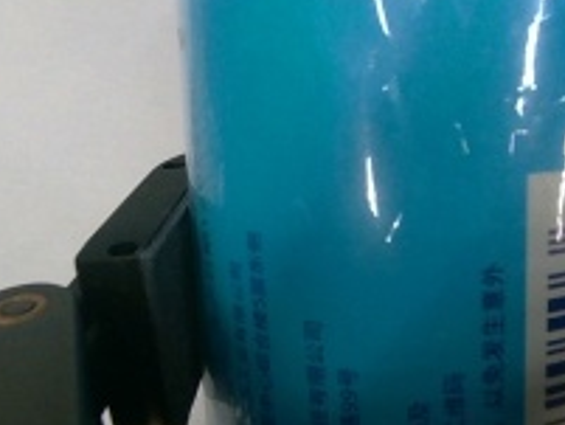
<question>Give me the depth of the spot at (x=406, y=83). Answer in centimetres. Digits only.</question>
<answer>6.0</answer>
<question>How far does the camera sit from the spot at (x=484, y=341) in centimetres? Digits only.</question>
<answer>6.5</answer>
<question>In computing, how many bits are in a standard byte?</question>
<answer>Eight bits</answer>
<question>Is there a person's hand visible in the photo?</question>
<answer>No, none is visible.</answer>
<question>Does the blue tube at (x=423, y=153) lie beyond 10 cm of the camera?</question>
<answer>No.</answer>
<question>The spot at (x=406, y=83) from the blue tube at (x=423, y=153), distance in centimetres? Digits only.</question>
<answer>0.7</answer>
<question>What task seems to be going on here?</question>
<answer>A gripper seems to be grasping or handling a blue, shiny-wrapped package.</answer>
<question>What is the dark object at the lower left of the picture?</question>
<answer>Part of a black gripper</answer>
